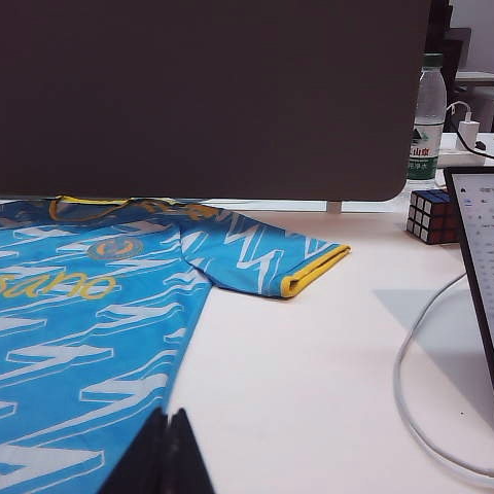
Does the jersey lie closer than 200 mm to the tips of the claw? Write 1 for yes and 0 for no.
0
